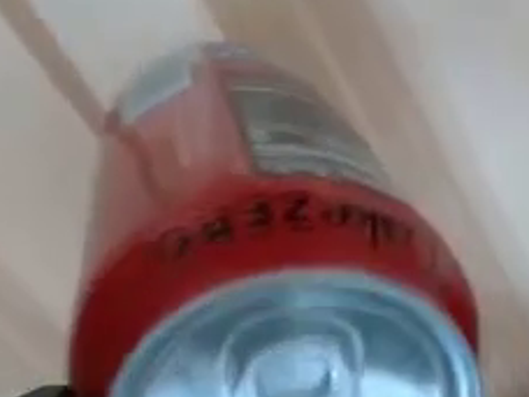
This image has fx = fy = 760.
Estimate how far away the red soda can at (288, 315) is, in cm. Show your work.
Real size ~ 5.8 cm
Edge pixels: (72, 325), (476, 308)
Apparent size = sqrt((476 - 72)**2 + (325 - 308)**2) = 404 px
Depth = focal length * real size / apparent size = 760 * 5.8 / 404 = 10.9 cm
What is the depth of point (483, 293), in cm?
24.7
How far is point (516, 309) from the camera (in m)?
0.252
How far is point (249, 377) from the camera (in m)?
0.100
